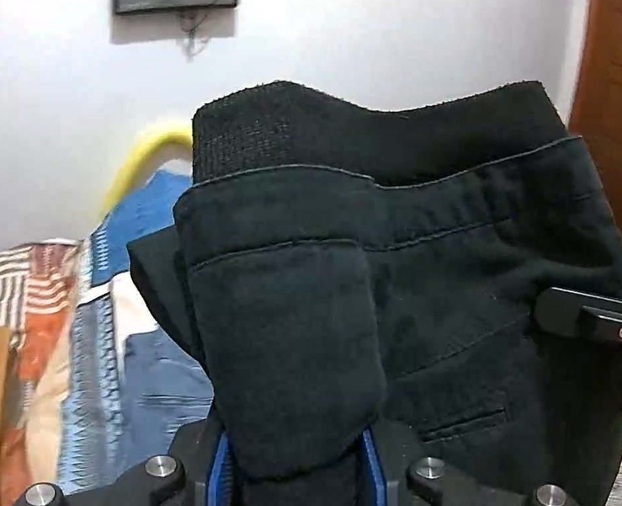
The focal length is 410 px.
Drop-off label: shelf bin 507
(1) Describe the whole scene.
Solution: A black garment with stitched seams and a small slit pocket fills the middle of the view, held between dark gripper jaws with blue edges. Behind it on the left is a colorful fabric with blue, orange and cream patches, along with a curved yellow object. The wall is pale, with part of a dark object on it at the top and a brown panel at the right edge.
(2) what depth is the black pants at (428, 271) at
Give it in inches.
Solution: 5
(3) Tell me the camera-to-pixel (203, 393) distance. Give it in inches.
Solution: 17
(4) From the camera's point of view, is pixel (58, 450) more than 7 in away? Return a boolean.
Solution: true
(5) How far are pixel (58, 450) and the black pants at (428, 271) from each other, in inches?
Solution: 17
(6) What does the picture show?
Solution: A gripper is holding up a folded black garment, with a patterned fabric and a pale wall behind it.
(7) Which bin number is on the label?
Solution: Bin 507
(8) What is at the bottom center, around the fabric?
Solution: It is a dark gripper with blue-edged jaws.
